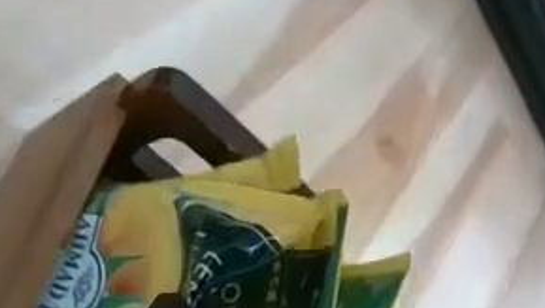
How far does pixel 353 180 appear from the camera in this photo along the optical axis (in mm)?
302

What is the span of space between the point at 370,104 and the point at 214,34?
4.15 inches

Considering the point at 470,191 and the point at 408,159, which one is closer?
the point at 408,159

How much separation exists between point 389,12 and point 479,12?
123mm

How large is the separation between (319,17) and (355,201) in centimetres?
9.1

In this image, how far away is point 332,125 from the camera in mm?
301

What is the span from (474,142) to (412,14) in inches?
3.40

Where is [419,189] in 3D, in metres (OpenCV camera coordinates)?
(0.075, 0.020, 0.344)

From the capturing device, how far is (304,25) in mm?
306

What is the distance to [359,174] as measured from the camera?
0.306m

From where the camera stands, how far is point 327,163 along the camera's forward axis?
0.290 m

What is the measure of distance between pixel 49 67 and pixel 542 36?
0.375 meters

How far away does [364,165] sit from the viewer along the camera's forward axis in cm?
31.2

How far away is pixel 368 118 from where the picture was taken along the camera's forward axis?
1.071 feet

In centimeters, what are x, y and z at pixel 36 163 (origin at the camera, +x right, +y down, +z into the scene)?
(-6.2, 0.2, 15.5)

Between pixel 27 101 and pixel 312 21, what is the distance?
16.5 cm

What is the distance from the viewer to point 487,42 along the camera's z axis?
1.514 ft

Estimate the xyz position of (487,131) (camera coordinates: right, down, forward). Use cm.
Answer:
(13.1, -1.2, 42.5)

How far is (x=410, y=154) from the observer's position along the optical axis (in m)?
0.347
